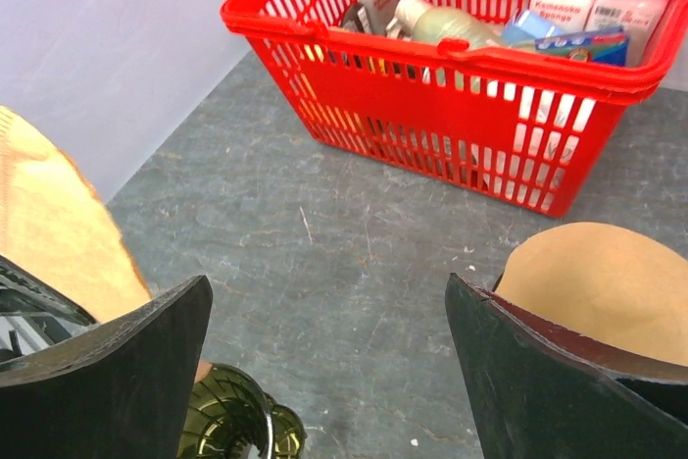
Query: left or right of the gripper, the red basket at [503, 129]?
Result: right
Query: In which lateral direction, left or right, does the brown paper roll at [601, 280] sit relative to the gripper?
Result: right
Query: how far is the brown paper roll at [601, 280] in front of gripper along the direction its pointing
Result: 6 centimeters
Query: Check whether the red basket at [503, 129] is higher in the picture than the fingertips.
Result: yes
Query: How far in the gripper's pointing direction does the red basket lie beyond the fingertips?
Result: 26 centimeters
